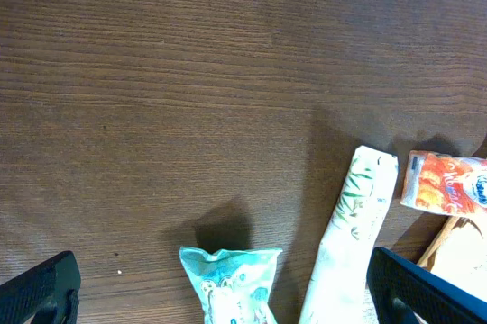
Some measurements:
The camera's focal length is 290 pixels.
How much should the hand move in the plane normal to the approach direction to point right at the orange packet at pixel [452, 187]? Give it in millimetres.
200 mm to the right, then 60 mm down.
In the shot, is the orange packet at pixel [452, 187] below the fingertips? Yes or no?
No.
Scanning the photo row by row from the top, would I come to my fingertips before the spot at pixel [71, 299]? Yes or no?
Yes.
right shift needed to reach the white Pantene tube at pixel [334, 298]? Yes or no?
Yes.
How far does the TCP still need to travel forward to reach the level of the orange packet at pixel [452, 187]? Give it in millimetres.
149 mm.
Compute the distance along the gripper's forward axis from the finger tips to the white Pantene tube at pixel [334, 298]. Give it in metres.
0.104 m.
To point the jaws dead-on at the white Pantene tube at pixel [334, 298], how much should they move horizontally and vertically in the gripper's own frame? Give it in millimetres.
95 mm to the right, then 145 mm down.
